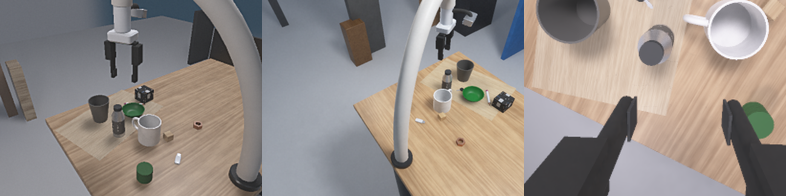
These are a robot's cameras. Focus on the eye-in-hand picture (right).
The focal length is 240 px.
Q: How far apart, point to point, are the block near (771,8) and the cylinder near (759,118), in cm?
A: Approximately 18.1 cm.
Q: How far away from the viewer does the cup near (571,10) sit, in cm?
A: Approximately 39.1 cm.
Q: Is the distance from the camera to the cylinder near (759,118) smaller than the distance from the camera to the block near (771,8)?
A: No.
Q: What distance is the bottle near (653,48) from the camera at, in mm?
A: Approximately 291 mm.
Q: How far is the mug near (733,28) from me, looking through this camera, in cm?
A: Approximately 38.3 cm.
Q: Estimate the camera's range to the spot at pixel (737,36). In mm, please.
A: Approximately 388 mm.
